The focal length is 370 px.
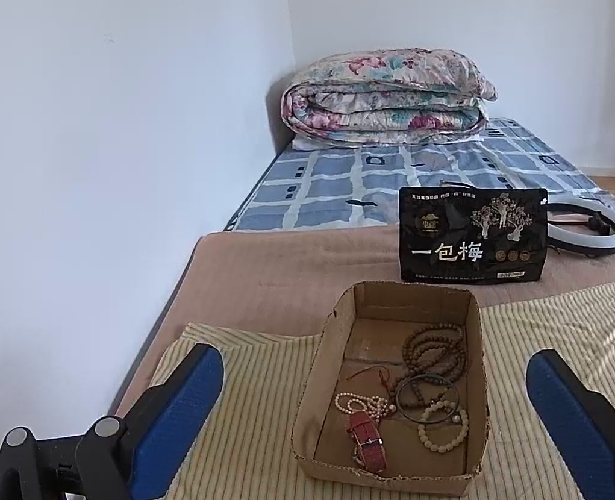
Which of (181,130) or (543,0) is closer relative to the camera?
(181,130)

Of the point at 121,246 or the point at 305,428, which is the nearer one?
the point at 305,428

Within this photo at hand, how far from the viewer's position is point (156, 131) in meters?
0.582

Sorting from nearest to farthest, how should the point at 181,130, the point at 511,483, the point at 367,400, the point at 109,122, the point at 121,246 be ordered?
the point at 511,483
the point at 367,400
the point at 109,122
the point at 121,246
the point at 181,130

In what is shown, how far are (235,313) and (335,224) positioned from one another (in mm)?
314

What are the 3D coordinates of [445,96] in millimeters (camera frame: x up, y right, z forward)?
(522, 449, 1113)

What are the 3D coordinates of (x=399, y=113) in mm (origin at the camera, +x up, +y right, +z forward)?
(468, 304, 1183)

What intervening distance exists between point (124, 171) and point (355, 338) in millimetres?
411

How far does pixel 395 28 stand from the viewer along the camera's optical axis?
1416 millimetres

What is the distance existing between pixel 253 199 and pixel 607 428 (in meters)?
0.968

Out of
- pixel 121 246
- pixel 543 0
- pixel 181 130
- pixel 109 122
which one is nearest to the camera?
pixel 109 122

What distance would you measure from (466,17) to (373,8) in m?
0.428

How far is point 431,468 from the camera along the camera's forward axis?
304 mm

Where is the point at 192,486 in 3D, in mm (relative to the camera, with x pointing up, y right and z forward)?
(-248, -134, 326)

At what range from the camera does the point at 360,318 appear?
0.507 m

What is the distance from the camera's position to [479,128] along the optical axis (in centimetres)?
116.4

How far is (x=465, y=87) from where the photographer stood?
105.3 centimetres

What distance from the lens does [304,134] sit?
124.2 centimetres

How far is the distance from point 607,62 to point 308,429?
2.071 meters

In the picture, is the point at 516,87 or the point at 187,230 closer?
the point at 187,230

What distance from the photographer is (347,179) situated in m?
1.003

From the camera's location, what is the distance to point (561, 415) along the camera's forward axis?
0.079 m

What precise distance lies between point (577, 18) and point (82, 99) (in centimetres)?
197.6
